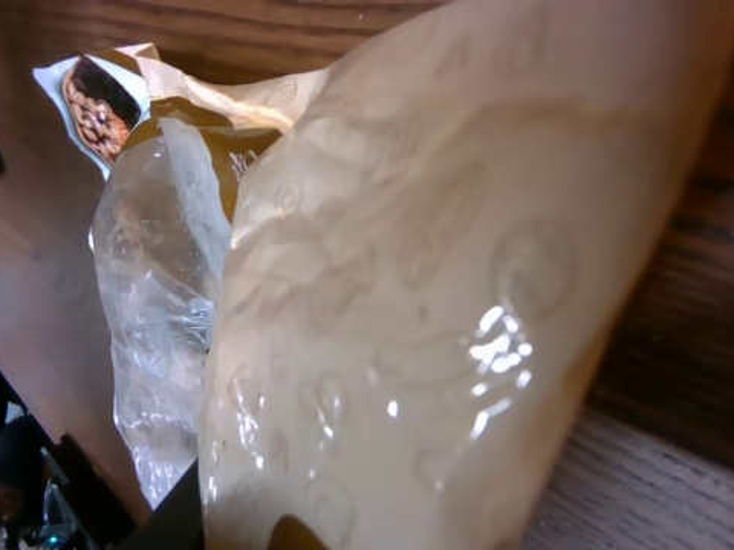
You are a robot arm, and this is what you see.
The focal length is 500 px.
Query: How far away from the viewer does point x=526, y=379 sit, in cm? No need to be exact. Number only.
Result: 7
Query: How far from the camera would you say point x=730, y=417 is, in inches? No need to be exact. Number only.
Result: 3
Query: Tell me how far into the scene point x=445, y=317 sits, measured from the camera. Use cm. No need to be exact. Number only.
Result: 8
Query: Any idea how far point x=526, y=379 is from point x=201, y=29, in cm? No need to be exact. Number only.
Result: 11
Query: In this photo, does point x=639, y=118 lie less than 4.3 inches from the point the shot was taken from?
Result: yes
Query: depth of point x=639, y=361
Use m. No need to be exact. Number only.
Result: 0.08
